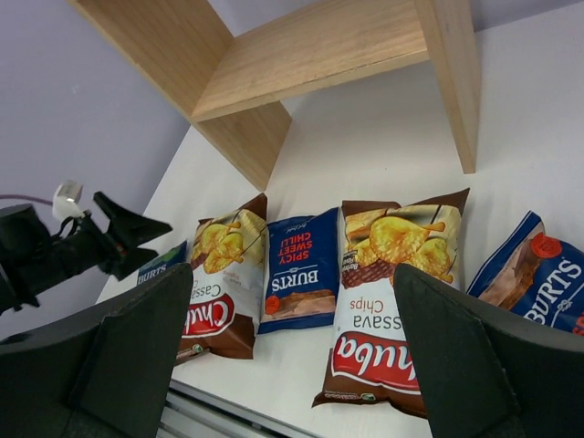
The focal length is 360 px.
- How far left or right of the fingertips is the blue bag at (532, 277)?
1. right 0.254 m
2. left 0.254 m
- 1
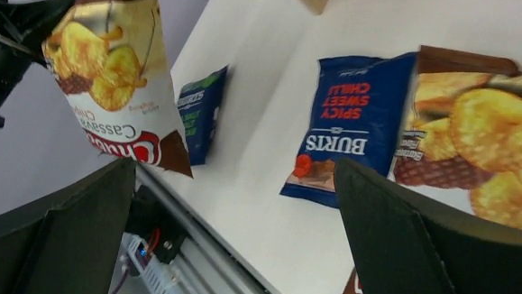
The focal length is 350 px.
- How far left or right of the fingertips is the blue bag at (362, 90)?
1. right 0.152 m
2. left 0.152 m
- 1
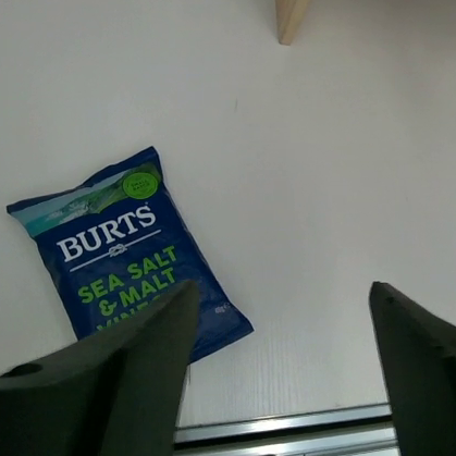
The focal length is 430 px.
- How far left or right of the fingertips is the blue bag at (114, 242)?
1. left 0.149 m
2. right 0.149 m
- 1
